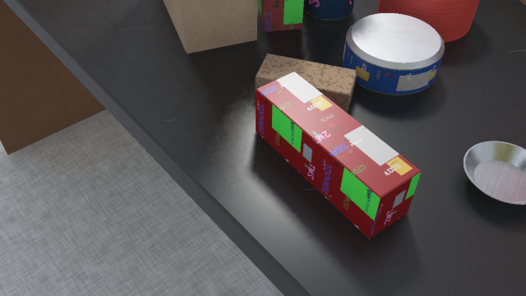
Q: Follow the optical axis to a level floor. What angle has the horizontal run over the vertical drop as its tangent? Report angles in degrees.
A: 44°
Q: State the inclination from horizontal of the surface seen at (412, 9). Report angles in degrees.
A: 90°
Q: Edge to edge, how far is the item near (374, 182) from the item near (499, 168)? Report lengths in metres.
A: 0.049 m
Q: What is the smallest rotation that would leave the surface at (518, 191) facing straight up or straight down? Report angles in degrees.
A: 0°
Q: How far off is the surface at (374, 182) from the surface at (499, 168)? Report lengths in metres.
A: 0.125 m
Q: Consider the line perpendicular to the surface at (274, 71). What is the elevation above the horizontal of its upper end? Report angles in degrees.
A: 90°
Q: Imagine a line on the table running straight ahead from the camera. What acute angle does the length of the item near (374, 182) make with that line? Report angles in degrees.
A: 37°
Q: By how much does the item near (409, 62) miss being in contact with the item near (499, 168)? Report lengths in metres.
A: 0.077 m
